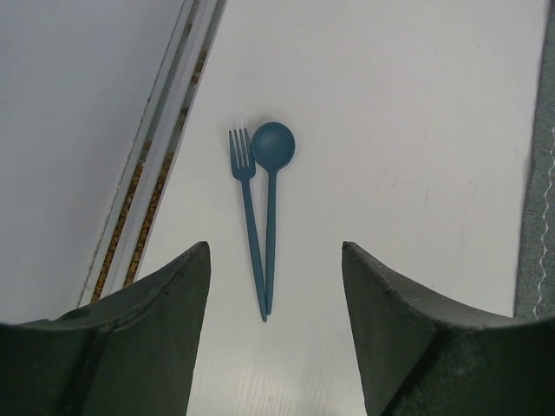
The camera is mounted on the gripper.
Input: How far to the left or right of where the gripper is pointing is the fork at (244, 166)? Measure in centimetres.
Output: left by 3.1 centimetres
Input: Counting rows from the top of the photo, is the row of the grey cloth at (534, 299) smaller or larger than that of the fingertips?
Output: larger
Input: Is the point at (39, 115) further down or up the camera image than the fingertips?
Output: up
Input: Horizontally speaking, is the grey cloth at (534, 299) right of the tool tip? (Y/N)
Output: Y
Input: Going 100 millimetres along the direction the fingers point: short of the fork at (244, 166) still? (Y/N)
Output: Y
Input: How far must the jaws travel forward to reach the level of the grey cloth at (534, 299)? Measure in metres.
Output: roughly 0.052 metres
